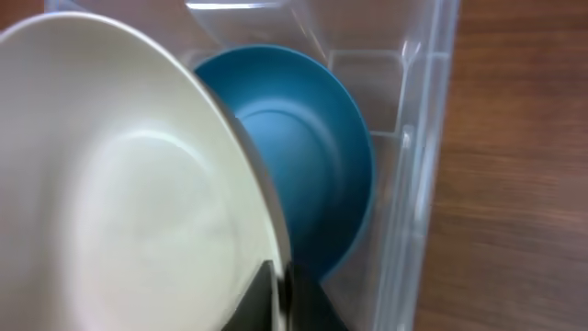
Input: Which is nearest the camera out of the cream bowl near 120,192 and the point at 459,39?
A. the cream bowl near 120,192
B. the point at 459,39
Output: A
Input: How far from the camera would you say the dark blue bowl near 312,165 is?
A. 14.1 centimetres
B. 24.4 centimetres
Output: B
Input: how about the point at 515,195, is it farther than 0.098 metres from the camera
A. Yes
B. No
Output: A
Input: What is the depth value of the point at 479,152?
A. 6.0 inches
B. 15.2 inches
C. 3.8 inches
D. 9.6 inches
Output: D
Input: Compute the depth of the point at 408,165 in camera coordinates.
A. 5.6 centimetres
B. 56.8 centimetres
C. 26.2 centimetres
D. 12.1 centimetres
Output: C
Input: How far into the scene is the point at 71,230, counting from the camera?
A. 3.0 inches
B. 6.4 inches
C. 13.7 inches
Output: B
